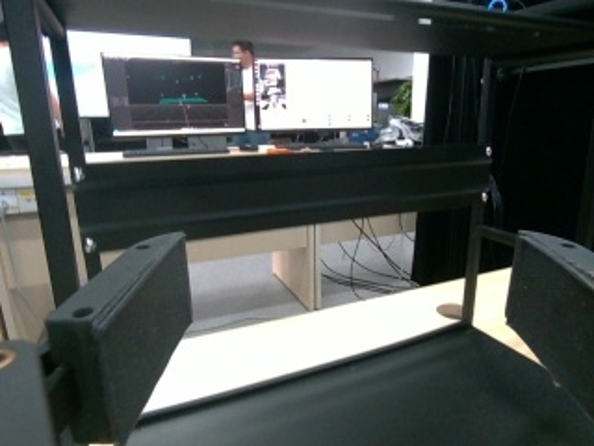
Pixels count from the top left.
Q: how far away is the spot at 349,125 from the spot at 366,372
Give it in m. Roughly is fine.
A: 1.77
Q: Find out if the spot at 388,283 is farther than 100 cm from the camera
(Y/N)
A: Y
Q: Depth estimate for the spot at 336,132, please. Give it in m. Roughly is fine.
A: 2.05
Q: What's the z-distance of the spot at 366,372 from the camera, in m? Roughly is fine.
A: 0.36
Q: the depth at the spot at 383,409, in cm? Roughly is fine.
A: 32
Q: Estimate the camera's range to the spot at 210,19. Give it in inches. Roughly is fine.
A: 9
